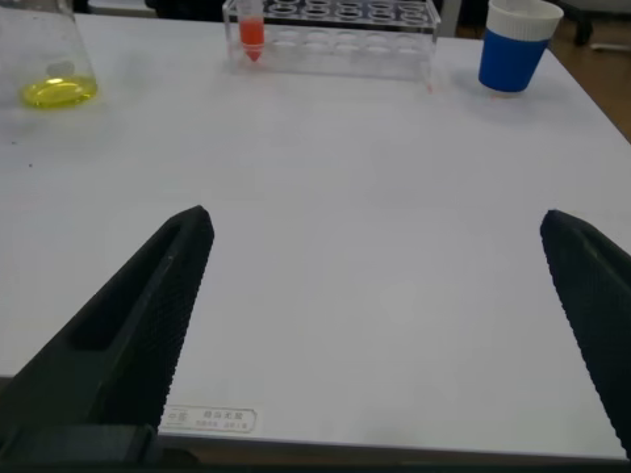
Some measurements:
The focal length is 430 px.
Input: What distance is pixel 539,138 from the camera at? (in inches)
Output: 16.6 inches
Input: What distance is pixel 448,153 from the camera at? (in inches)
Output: 15.7 inches
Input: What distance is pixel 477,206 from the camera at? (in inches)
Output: 13.5 inches
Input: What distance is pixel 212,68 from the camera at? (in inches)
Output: 20.7 inches
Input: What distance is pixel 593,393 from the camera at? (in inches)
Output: 9.0 inches
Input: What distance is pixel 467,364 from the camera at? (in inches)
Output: 9.5 inches
